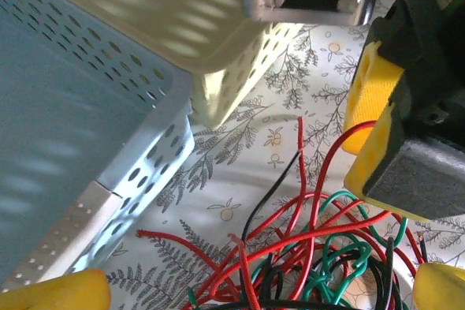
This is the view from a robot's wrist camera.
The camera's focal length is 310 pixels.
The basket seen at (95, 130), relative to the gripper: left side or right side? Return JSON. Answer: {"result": "left"}
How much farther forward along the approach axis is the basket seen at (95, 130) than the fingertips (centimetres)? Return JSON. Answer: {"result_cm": 14.0}
